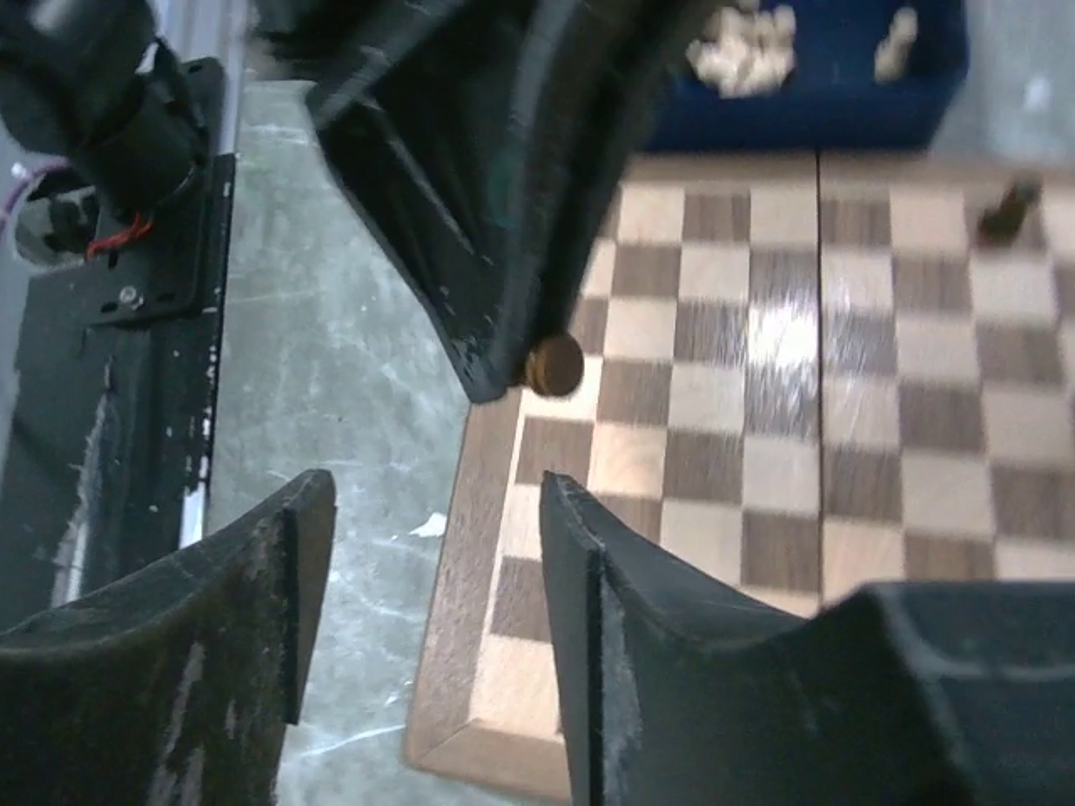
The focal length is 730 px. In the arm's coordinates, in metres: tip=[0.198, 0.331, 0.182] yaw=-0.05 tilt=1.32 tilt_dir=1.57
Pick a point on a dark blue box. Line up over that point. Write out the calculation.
Dark blue box: pixel (844, 113)
Spot straight below the gripper: (524, 613)
Error right in the picture ~ 0.153 m
Error up in the picture ~ 0.206 m
Picture right, in the arm's axes = (cos(yaw), sin(yaw)) = (cos(-0.05), sin(-0.05)) = (0.999, -0.050)
Picture up, in the arm's axes = (-sin(yaw), cos(yaw)) = (0.050, 0.999)
Move = error right * picture right + error up * picture up = 0.153 * (0.999, -0.050) + 0.206 * (0.050, 0.999) = (0.163, 0.198) m
Target = tip + move = (0.198, 0.331) + (0.163, 0.198) = (0.361, 0.529) m
Length of the move = sqrt(0.163**2 + 0.198**2) = 0.256 m
Lined up to begin with (within 0.02 m)? 0.256 >= 0.02, so no
